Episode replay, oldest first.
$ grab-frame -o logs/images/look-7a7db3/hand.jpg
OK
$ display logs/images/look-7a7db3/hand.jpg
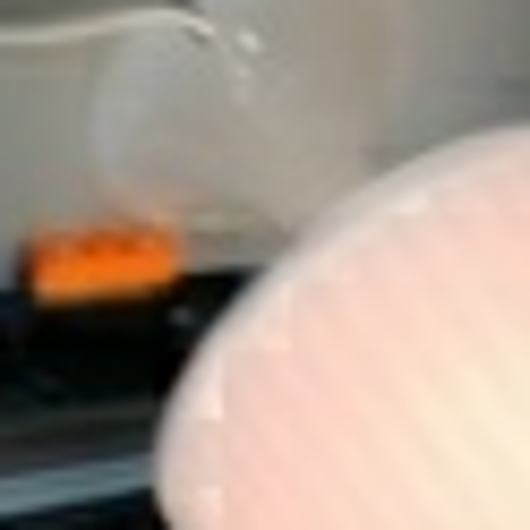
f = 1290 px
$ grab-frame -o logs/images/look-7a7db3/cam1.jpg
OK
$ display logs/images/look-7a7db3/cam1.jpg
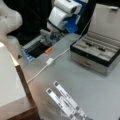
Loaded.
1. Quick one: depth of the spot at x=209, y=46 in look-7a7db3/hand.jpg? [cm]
45.0 cm.
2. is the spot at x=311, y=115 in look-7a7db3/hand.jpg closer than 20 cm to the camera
No.
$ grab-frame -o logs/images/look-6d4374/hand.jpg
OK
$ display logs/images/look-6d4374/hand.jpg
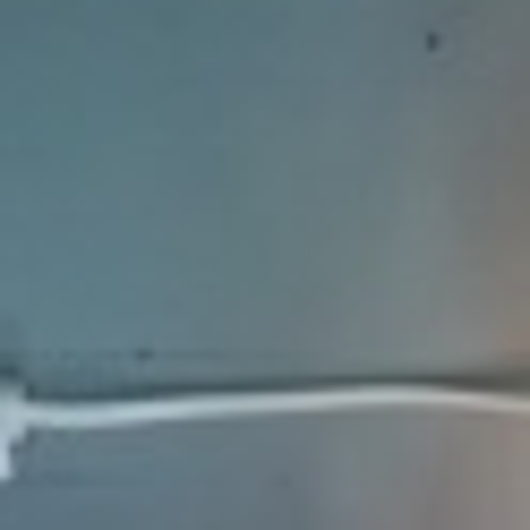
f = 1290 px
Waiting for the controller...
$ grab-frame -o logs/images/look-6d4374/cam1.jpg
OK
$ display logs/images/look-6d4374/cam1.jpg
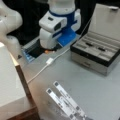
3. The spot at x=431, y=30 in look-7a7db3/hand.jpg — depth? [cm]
49.4 cm.
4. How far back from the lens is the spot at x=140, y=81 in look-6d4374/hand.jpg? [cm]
34.5 cm.
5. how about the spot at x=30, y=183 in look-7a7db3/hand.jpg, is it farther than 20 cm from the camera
Yes.
